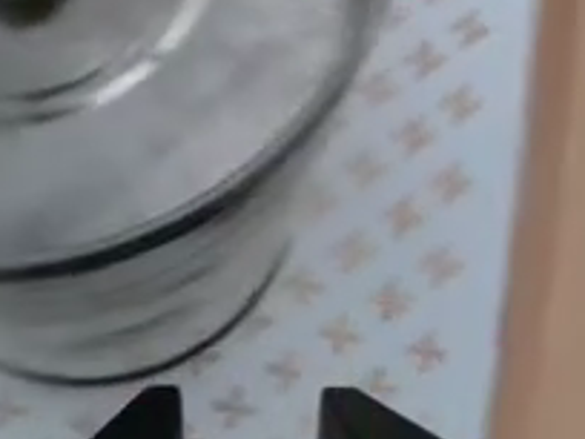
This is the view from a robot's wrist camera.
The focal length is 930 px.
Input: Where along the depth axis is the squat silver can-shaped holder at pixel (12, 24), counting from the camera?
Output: 10.5 cm
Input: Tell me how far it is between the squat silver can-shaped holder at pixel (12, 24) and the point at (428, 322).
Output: 9.5 cm
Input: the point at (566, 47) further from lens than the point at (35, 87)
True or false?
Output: True
